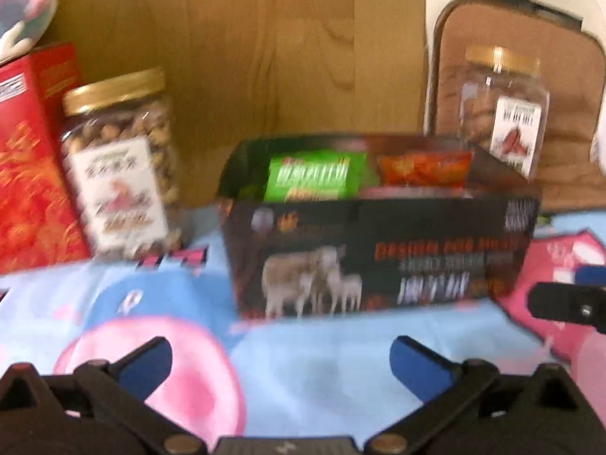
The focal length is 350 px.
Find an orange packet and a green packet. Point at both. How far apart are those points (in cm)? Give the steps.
Orange packet: pixel (421, 168), depth ≈ 24.1 cm
Green packet: pixel (310, 175), depth ≈ 22.7 cm
Offset across the image ≈ 8.6 cm
Depth offset = 24.1 - 22.7 = 1.4 cm
Total distance = √(offset across the image² + depth offset²) = √(8.6² + 1.4²) = 8.7 cm
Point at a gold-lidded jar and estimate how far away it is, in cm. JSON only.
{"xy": [122, 166], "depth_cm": 23.4}
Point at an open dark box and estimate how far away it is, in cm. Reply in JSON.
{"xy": [380, 250], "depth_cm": 18.9}
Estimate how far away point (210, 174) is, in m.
0.382
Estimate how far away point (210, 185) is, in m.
0.384
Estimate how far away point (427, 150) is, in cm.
27.2
